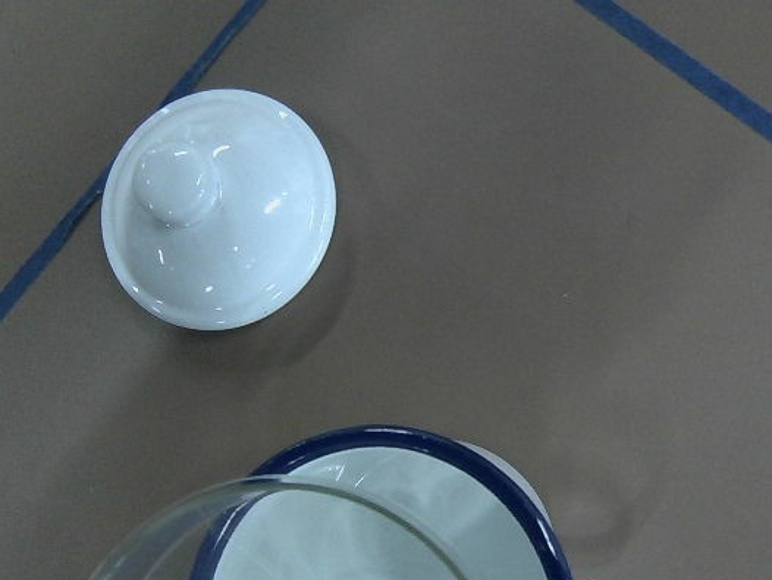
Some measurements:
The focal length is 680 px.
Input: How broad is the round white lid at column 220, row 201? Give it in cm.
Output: 10.4 cm
